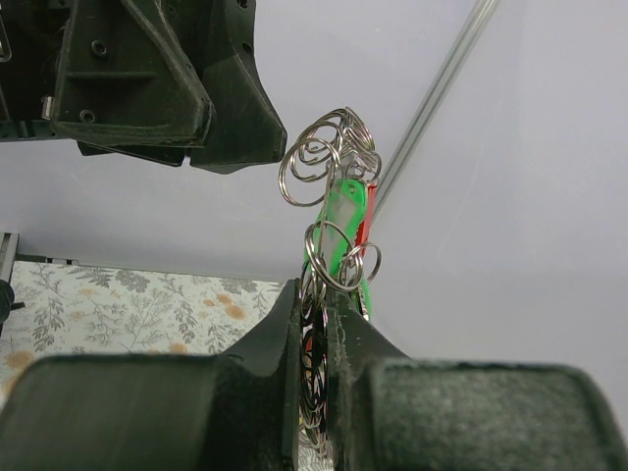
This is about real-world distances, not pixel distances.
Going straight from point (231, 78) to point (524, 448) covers 7 inches.
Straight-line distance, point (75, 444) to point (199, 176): 31 inches.
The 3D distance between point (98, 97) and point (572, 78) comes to 30 inches.
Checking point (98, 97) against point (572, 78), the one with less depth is point (98, 97).
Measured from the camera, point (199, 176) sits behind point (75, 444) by 29 inches.
